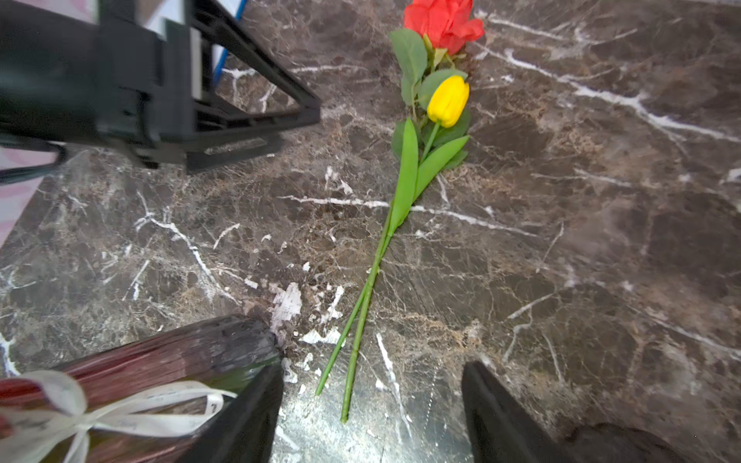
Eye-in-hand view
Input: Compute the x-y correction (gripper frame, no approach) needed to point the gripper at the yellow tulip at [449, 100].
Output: 78 mm right; 82 mm up
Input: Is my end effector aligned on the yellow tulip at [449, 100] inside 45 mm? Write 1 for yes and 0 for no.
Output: 0
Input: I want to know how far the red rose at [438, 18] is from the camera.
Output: 270 mm
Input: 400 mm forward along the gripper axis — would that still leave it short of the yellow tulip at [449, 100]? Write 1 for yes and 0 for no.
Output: 0
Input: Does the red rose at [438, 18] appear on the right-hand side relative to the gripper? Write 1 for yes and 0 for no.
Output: 1
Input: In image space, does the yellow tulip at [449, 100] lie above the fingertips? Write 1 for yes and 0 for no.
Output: 1
